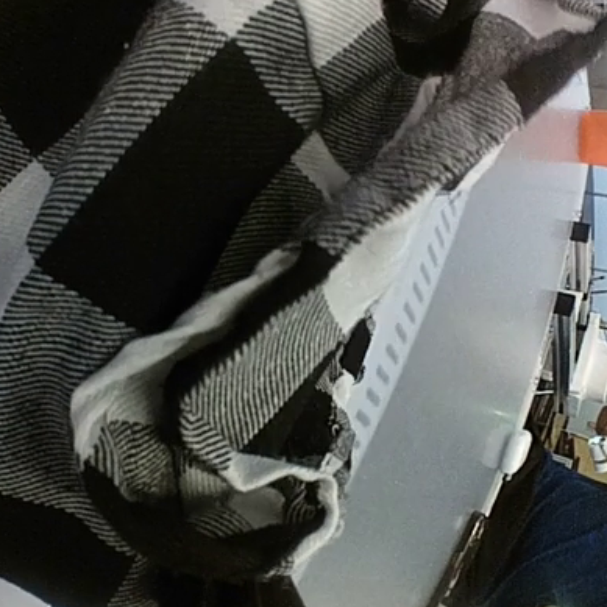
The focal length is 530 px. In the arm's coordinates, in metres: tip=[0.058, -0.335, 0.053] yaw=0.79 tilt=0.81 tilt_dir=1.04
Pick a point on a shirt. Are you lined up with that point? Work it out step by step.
Shirt: at (33, 181)
Where the gripper would land if lowered straight down: (134, 491)
Offset right in the picture ≈ -0.015 m
Offset up in the picture ≈ 0.071 m
Picture right, in the arm's axes = (cos(yaw), sin(yaw)) = (cos(0.79), sin(0.79)) = (0.704, 0.710)
Picture up, in the arm's axes = (-sin(yaw), cos(yaw)) = (-0.710, 0.704)
Move = offset right × picture right + offset up × picture up = -0.015 × (0.704, 0.710) + 0.071 × (-0.710, 0.704) = (-0.061, 0.039) m
New position = tip + move = (0.058, -0.335) + (-0.061, 0.039) = (-0.003, -0.296) m
Distance to move = √((-0.061)² + 0.039²) = 0.072 m
Lined up (within 0.02 m)? 0.072 ≥ 0.02, so no
